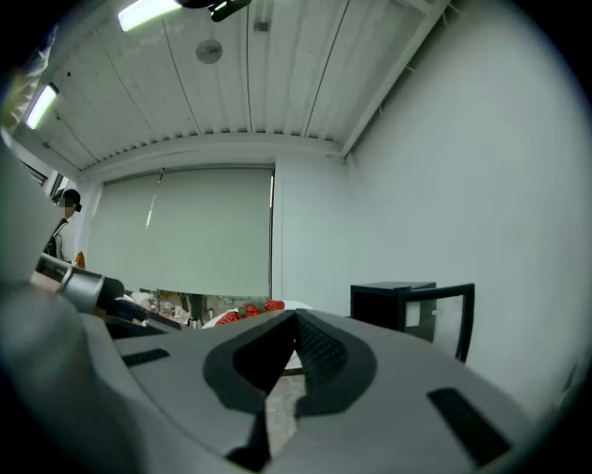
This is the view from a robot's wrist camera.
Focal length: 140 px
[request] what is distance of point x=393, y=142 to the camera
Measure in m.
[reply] 1.106
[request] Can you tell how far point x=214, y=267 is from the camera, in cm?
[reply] 147.8
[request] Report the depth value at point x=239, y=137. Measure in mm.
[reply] 1598
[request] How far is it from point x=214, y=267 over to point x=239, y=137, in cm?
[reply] 168.2
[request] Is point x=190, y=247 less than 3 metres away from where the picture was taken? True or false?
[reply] True.
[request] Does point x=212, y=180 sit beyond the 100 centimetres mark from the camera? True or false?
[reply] True.
